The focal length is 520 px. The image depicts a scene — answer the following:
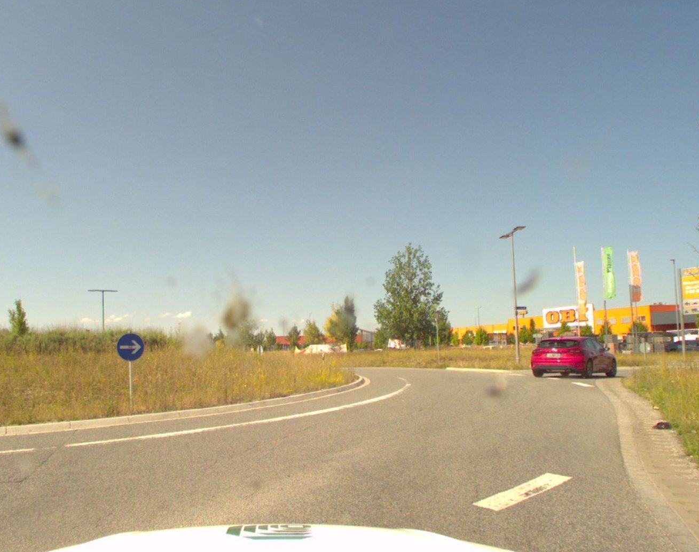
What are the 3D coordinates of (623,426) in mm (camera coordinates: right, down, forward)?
(4065, 2291, 8509)

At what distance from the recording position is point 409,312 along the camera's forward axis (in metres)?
51.2

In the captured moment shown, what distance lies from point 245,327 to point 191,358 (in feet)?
190

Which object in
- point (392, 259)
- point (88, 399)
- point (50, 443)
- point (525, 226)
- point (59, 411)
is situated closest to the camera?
point (50, 443)

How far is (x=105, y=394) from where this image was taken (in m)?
10.8

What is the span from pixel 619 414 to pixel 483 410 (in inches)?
85.7

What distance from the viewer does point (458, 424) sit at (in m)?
8.59

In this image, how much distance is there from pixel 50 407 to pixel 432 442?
7.33 metres

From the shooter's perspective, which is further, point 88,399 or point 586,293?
point 586,293

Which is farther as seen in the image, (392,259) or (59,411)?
(392,259)

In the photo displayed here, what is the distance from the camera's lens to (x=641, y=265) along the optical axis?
163ft

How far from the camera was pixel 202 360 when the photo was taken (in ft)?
53.9

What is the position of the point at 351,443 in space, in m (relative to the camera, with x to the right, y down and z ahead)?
(-0.01, 2.26, 6.96)

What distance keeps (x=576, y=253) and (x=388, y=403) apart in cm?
4101

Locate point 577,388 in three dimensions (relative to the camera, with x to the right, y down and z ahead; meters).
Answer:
(5.89, 3.02, 14.73)

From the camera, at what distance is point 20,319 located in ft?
54.7

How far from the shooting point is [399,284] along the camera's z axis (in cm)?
5261

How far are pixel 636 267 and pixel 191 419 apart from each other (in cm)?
4955

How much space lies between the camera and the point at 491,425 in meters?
8.51

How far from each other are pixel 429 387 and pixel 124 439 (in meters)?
9.73

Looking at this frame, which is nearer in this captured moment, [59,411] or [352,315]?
[59,411]

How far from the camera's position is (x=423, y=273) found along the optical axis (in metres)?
51.7

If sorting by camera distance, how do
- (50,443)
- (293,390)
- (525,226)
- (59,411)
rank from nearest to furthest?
(50,443)
(59,411)
(293,390)
(525,226)
